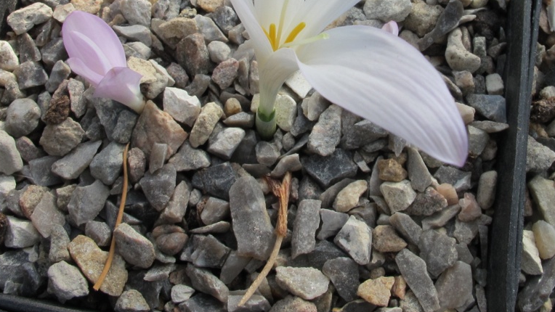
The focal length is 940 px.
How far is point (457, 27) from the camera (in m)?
0.228
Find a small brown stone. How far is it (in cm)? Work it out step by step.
Position in the image: (96, 265)
Opposite edges: (72, 240), (123, 287)
Size in the image = √((123 − 72)² + (287 − 240)²) = 69 px
Physical size ≈ 1.4 cm
Depth = focal length × physical size / size in the image = 940 × 1.4 / 69 = 19.1 cm
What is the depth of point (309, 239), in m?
0.197
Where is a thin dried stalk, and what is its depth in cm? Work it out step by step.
Position in the image: (116, 224)
Opposite edges: (99, 289), (126, 143)
Size in the image = √((126 − 99)² + (289 − 143)²) = 148 px
Physical size ≈ 3.0 cm
Depth = focal length × physical size / size in the image = 940 × 3.0 / 148 = 19.1 cm
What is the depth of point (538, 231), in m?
0.207
